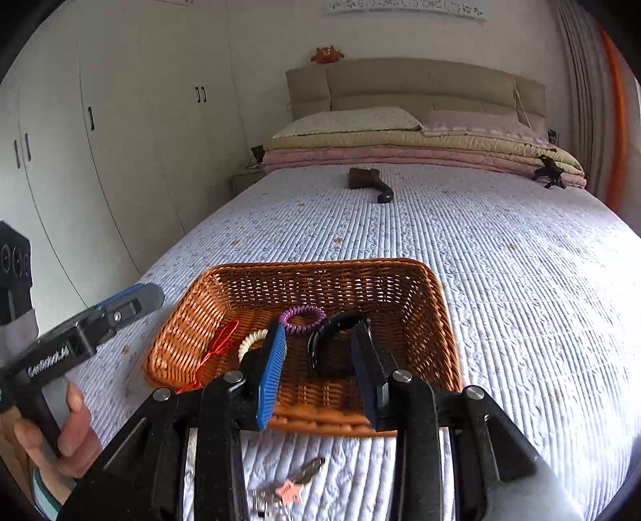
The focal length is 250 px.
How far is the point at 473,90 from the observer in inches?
41.07

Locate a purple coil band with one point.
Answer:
(303, 319)

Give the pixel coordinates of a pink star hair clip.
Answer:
[295,487]

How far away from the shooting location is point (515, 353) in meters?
0.204

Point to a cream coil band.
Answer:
(252, 341)

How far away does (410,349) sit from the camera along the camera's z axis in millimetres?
228

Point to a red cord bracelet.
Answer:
(218, 347)

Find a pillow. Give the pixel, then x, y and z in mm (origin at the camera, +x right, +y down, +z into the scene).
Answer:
(353, 120), at (162, -690, 1008)

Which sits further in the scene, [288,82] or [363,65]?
[288,82]

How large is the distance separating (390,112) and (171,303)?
47.59 inches

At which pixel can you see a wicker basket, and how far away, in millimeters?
[437, 317], 196 millimeters

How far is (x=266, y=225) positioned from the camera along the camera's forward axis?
563 millimetres

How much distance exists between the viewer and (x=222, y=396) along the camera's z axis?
0.067 metres

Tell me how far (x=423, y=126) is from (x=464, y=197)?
54.2cm

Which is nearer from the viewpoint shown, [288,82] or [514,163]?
[514,163]

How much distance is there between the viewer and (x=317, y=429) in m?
0.139

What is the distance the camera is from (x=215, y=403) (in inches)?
2.50

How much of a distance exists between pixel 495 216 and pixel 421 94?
1.218 metres

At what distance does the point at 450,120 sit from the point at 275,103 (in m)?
1.315

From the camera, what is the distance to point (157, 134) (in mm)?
1004

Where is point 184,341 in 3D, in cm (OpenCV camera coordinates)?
(-15.5, 8.5, 24.4)

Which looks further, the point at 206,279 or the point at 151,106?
the point at 151,106

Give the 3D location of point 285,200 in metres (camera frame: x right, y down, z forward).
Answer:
(-0.097, -0.194, 0.693)
